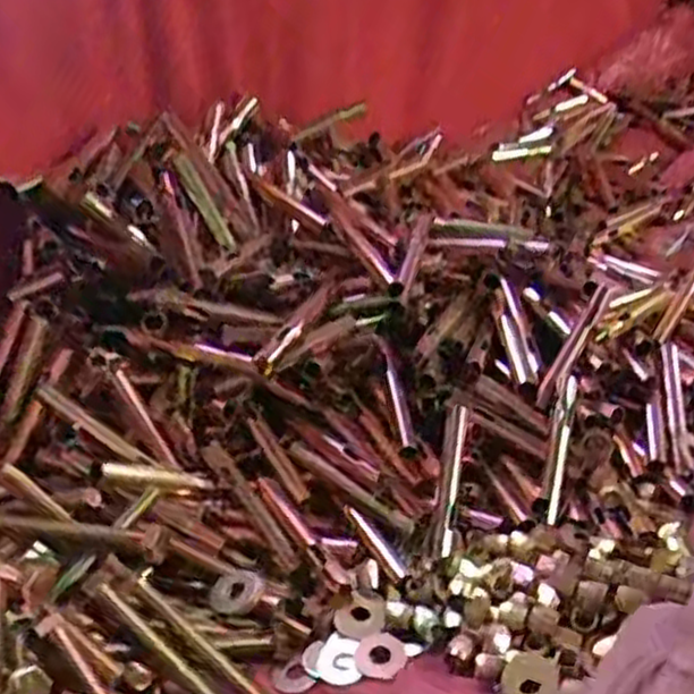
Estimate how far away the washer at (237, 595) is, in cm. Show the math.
Edges: (209, 592), (264, 592)
True size ≈ 2.7 cm
Size in the image = 264 − 209 = 55 px
Focal length ≈ 880 px
Distance from the camera = focal length × true size ÷ size in the image = 880 × 2.7 ÷ 55 = 43.2 cm
